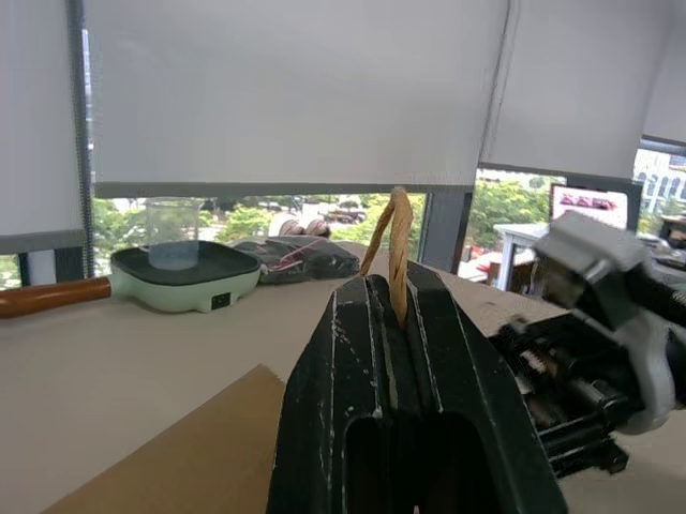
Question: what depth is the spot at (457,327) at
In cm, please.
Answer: 6.8 cm

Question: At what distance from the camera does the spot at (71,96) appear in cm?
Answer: 61.5 cm

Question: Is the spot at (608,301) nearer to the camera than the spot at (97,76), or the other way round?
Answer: the spot at (608,301)

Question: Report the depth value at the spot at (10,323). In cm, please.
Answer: 45.9 cm

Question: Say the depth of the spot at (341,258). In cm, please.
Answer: 72.1 cm

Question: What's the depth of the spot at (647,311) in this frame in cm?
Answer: 16.9 cm

